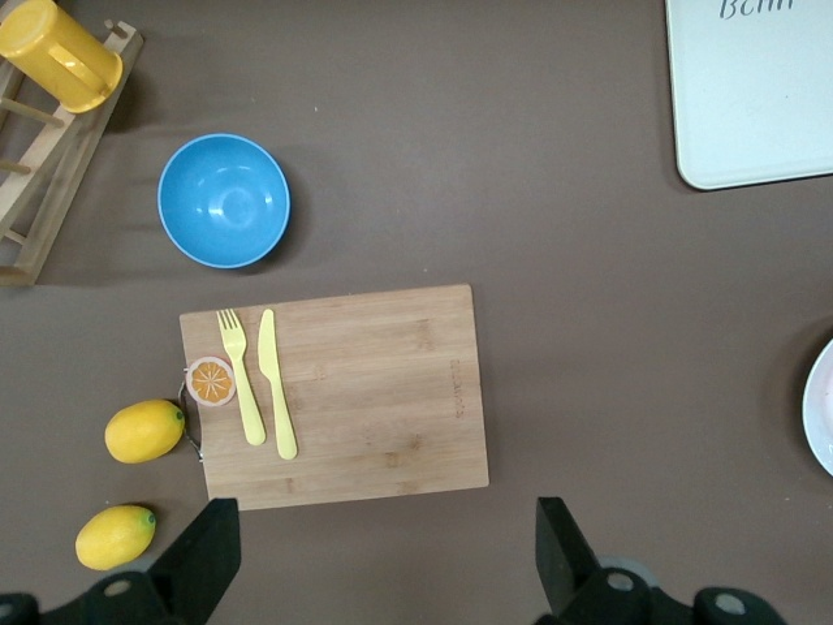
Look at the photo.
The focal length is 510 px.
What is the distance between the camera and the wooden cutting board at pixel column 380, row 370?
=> approximately 57.3 centimetres
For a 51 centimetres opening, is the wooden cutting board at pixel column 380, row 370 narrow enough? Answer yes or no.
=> yes
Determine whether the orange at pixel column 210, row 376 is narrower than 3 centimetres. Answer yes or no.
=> no
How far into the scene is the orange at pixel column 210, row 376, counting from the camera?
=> approximately 57.0 centimetres
